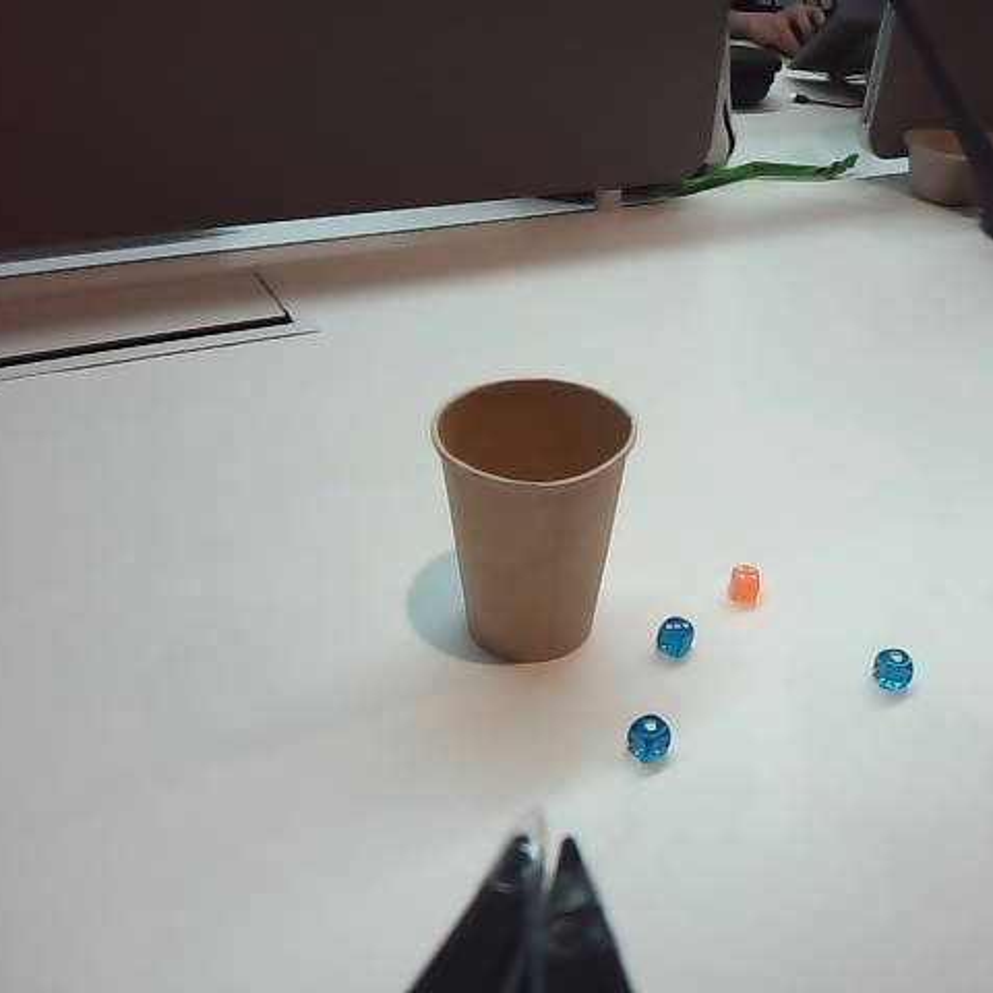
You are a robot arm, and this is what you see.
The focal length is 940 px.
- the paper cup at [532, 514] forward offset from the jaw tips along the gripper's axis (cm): 20.9
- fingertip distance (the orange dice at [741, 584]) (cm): 32.0
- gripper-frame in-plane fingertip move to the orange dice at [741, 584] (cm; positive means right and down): 5.4, 15.2
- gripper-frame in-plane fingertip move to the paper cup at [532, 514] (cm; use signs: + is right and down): -2.6, 7.8
